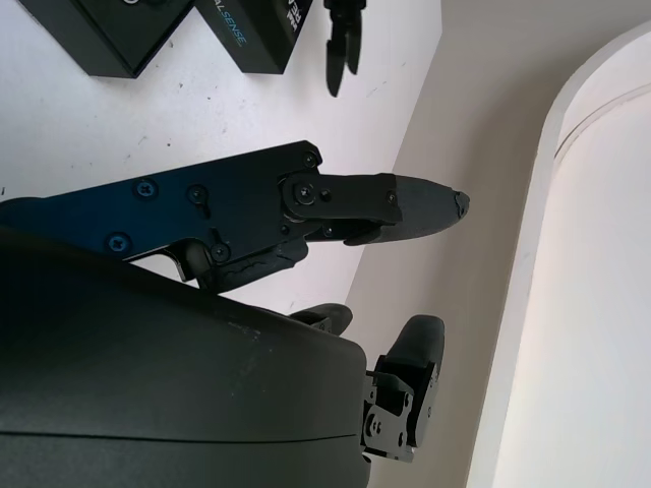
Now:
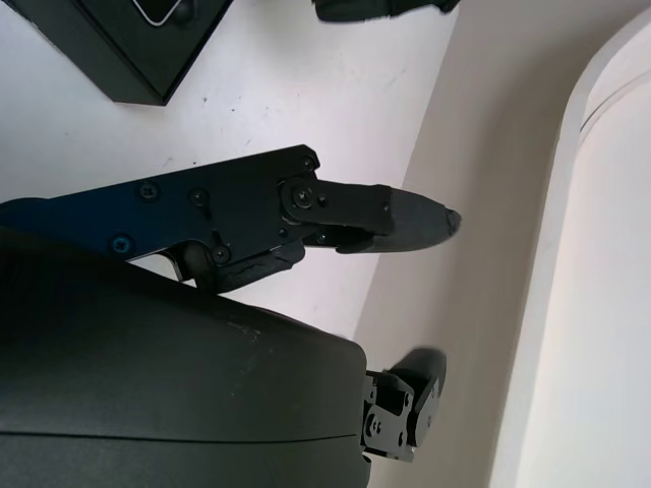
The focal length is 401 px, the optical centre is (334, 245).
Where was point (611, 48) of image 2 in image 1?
[587, 70]
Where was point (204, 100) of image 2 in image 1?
[180, 85]
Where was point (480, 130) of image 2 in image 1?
[462, 143]
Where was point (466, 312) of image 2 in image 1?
[441, 318]
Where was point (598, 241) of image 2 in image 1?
[573, 254]
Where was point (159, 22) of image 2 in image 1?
[132, 1]
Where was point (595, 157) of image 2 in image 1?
[572, 173]
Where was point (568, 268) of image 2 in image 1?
[543, 280]
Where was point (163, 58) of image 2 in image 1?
[134, 33]
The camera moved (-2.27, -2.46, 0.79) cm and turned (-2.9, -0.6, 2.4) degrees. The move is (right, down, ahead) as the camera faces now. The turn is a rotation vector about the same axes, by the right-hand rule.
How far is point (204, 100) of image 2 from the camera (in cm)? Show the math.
In image 1: (180, 85)
Lens distortion: small
Corrected for the turn = (180, 85) rotated by (2.9, 0.6, -2.4) degrees = (174, 68)
Disparity in y = 68 - 100 = -32 px
Pixels from centre = 68 - 245 = -177 px
Depth = (focal length * move down - pixels from centre * move ahead) / disparity = (401 * (-2.46) - (-177) * 0.79) / (-32) = (-986.46 - (-139.83)) / (-32) = -846.63 / (-32) = 26.5 cm
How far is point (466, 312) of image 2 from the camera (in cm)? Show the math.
In image 1: (441, 318)
Lens distortion: small
Corrected for the turn = (441, 318) rotated by (2.9, 0.6, -2.4) degrees = (447, 293)
Disparity in x = 447 - 466 = -19 px
Pixels from centre = 447 - 334 = 113 px
Depth = (focal length * move right - pixels from centre * move ahead) / disparity = (401 * (-2.27) - 113 * 0.79) / (-19) = (-910.27 - 89.27) / (-19) = -999.54 / (-19) = 52.6 cm
